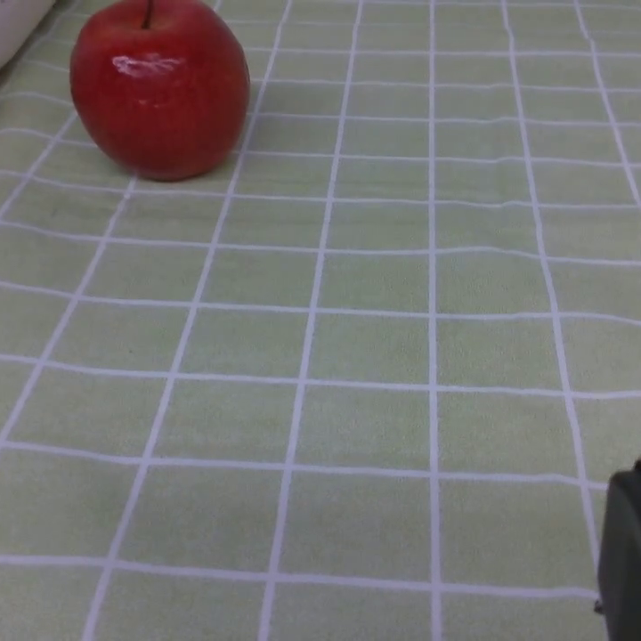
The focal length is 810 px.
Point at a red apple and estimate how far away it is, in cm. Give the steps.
Position in the image: (158, 65)
Edge pixels: (70, 90), (249, 90)
Size in the image = 249 - 70 = 179 px
True size ≈ 7.9 cm
Distance = focal length · true size / size in the image = 810 · 7.9 / 179 = 35.7 cm
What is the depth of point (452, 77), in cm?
46.6
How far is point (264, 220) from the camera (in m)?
0.367
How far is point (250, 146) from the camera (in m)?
0.415
